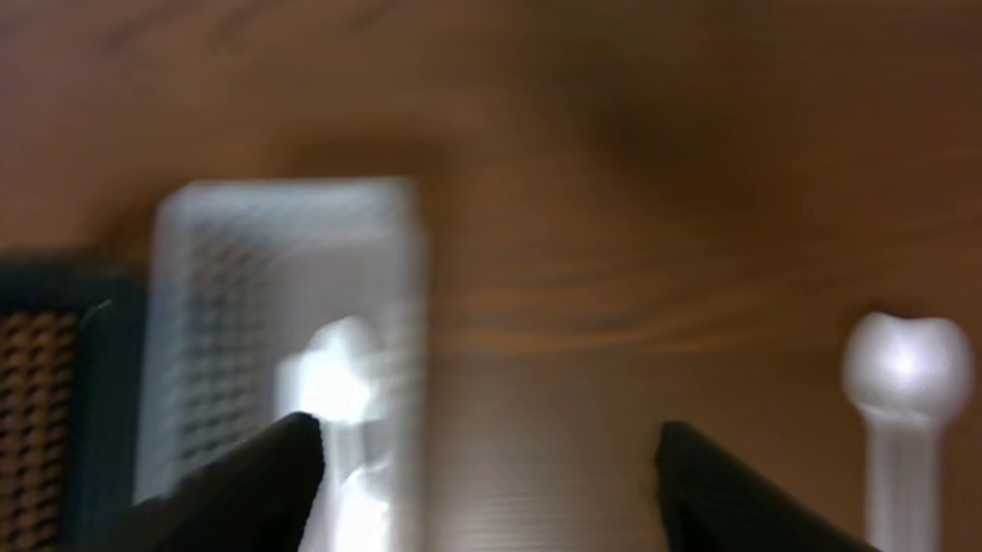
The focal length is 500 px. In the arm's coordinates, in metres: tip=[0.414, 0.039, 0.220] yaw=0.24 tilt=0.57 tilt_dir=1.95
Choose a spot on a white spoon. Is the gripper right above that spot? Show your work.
White spoon: at (909, 354)
Spot straight below the gripper: (520, 376)
Error right in the image ≈ 0.237 m
Error up in the image ≈ 0.015 m
Image right, in the arm's axes = (cos(yaw), sin(yaw)) = (cos(0.24), sin(0.24)) = (0.971, 0.238)
Image up, in the arm's axes = (-sin(yaw), cos(yaw)) = (-0.238, 0.971)
Move = error right × image right + error up × image up = 0.237 × (0.971, 0.238) + 0.015 × (-0.238, 0.971) = (0.227, 0.071) m
Target = tip + move = (0.414, 0.039) + (0.227, 0.071) = (0.641, 0.110) m
Length of the move = √(0.227² + 0.071²) = 0.238 m
Lined up (within 0.02 m)? 0.238 ≥ 0.02, so no
